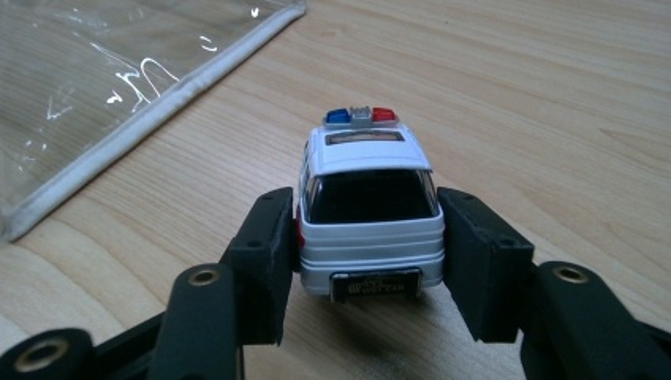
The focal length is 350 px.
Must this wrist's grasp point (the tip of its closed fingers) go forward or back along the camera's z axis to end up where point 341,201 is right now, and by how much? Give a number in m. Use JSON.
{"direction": "back", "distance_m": 0.033}

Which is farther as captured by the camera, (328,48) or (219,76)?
(328,48)

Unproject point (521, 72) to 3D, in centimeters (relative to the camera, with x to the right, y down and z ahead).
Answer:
(10.2, -6.5, 18.8)

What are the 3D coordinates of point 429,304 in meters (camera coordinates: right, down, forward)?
(0.031, 0.038, 0.114)

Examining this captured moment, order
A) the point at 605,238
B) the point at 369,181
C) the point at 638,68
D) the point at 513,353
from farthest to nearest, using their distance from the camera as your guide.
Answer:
the point at 638,68 → the point at 605,238 → the point at 513,353 → the point at 369,181

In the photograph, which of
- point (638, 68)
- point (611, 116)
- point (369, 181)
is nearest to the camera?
point (369, 181)

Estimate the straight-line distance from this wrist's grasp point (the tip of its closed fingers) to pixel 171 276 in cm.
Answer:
7.1

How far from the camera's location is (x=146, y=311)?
114mm

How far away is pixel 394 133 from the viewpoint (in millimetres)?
92

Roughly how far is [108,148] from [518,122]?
0.618 feet

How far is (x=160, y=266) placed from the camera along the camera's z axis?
0.12m

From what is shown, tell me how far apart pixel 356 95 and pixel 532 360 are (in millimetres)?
141

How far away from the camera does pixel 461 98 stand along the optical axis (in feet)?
0.57

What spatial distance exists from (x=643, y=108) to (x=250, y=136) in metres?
0.19

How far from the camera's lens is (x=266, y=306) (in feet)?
0.23

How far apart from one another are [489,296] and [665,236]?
0.11 metres

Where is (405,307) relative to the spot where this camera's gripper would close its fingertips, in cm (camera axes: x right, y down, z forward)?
(1.5, 3.2, 0.1)

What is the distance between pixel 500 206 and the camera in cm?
13.6

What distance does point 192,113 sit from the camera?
0.563ft

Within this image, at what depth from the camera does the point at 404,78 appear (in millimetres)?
186

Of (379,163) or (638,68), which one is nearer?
(379,163)

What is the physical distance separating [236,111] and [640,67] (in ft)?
0.72

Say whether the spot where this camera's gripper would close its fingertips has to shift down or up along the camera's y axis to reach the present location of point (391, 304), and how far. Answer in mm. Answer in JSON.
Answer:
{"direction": "down", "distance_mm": 32}

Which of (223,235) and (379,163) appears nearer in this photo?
(379,163)

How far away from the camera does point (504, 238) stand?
0.07 metres

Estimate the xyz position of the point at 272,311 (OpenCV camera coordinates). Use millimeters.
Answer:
(-13, 25, 70)

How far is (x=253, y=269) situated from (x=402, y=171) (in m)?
0.04
